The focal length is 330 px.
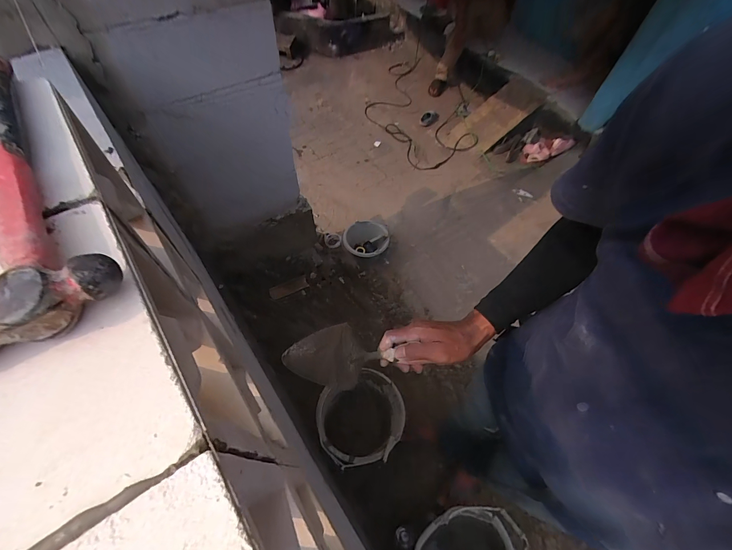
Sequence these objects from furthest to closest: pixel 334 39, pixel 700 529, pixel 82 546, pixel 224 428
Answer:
1. pixel 334 39
2. pixel 224 428
3. pixel 700 529
4. pixel 82 546

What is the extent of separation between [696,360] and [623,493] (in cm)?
15.6

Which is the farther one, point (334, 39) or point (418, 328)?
point (334, 39)

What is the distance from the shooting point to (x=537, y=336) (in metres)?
0.436

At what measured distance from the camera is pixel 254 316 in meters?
1.334

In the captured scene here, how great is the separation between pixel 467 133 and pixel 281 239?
1349 mm

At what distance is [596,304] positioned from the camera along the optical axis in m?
0.266

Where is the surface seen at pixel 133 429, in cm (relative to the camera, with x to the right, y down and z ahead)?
(-11.5, 7.6, 16.1)

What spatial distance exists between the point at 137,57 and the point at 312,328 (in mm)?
1057

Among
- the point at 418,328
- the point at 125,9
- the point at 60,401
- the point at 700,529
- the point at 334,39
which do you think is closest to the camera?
the point at 60,401

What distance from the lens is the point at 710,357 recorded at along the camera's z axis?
0.182 metres

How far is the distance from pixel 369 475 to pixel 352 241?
106.8 centimetres

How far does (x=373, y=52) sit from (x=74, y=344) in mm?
2395

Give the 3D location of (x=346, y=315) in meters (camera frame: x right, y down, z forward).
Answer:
(-0.093, 0.192, 1.539)

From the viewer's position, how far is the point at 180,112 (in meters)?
0.884

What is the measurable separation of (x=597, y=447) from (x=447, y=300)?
1.357 metres

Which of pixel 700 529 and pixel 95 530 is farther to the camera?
pixel 700 529

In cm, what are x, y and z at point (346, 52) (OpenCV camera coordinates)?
(-12.7, -148.1, 217.2)

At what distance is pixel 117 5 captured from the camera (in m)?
0.662

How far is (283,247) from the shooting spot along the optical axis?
4.929 ft

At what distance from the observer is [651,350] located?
21.4 cm

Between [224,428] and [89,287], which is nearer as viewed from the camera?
[89,287]

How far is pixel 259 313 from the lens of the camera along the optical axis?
135.4 cm
